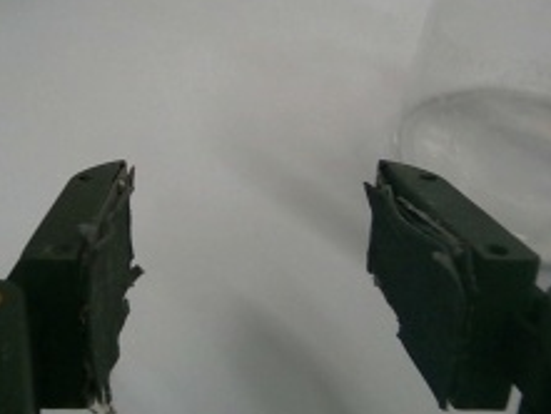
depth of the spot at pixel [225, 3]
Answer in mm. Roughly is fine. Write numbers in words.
Two hundred thirty-five millimetres
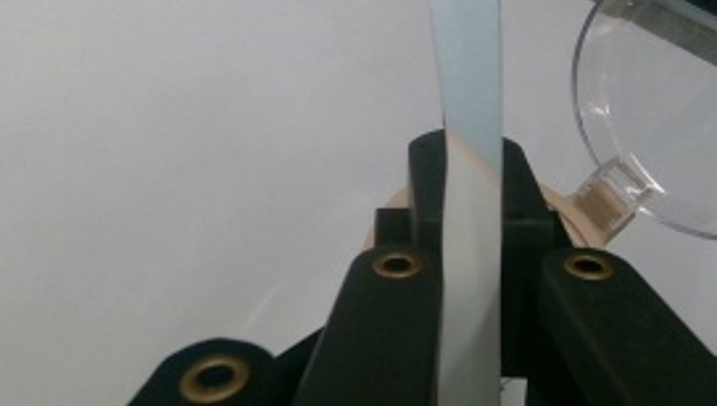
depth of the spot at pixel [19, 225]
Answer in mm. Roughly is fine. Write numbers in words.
Two hundred sixty-one millimetres
